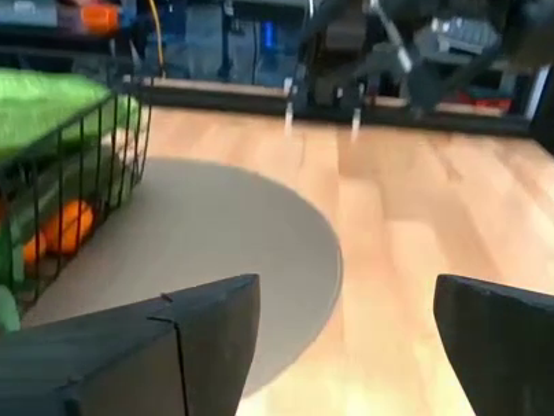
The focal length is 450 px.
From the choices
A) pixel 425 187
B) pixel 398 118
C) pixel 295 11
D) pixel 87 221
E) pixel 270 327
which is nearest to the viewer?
pixel 270 327

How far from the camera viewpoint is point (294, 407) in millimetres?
270

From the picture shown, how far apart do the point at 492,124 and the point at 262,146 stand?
16.71 inches

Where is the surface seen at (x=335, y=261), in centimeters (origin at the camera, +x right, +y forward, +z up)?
(5.5, 40.9, -5.0)

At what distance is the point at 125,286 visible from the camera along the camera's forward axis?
36.5cm

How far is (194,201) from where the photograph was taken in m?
0.501

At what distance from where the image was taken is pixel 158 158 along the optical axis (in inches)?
23.81

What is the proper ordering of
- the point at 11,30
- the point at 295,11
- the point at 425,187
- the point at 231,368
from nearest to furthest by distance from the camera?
1. the point at 231,368
2. the point at 425,187
3. the point at 295,11
4. the point at 11,30

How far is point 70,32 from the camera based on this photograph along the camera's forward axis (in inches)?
87.10

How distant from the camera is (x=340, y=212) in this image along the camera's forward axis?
0.497 meters

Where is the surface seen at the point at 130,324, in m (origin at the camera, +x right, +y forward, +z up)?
(-0.020, 0.062, -0.016)

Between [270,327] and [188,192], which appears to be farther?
[188,192]

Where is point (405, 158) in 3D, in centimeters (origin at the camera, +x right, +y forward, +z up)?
(19.4, 65.8, 7.4)

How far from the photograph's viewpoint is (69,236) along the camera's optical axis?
1.255 ft

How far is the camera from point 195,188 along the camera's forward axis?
530 millimetres

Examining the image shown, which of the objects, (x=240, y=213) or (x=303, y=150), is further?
(x=303, y=150)

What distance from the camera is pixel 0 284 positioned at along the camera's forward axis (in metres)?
0.294

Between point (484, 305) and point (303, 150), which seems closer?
point (484, 305)

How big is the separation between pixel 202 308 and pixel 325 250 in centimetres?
35.9

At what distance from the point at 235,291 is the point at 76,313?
291 mm

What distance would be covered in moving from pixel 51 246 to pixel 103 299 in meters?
0.069

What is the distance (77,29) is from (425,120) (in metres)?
2.027

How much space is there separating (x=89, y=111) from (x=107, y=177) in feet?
0.349
